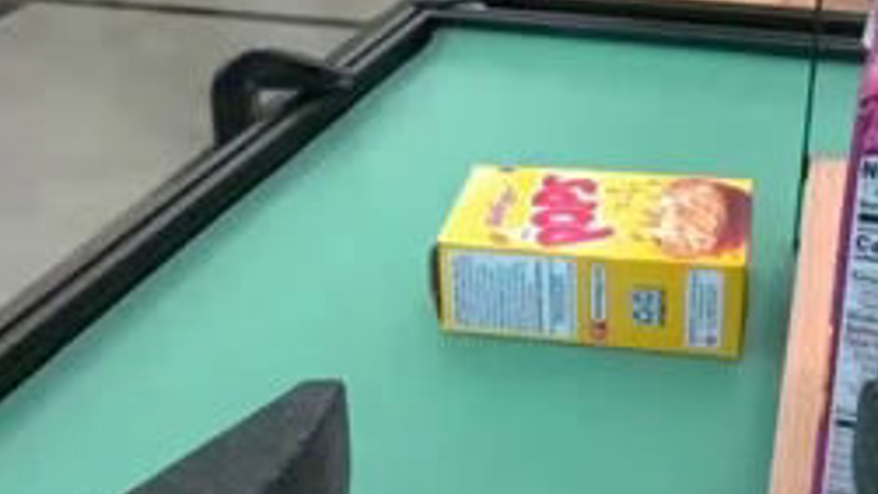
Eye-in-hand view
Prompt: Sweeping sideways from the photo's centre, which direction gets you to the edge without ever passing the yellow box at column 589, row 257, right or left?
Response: left

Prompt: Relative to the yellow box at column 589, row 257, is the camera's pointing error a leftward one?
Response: yes

